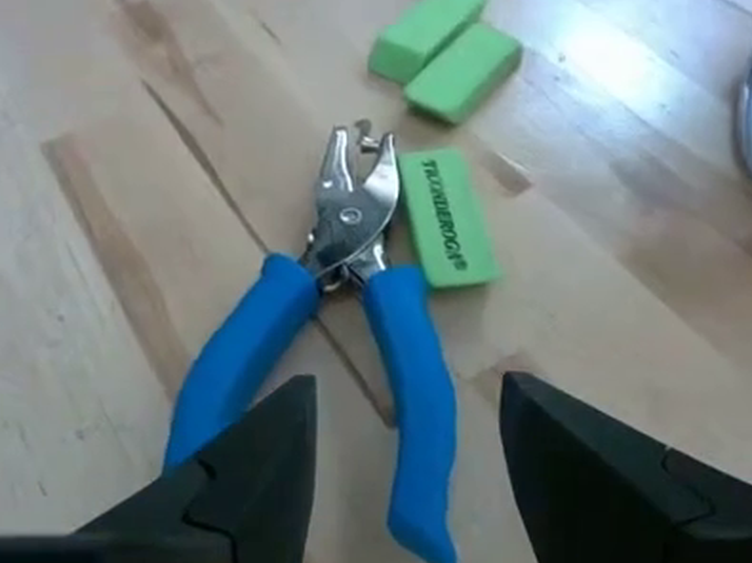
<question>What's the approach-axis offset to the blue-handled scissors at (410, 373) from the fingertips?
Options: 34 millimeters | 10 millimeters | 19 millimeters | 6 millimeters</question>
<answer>34 millimeters</answer>
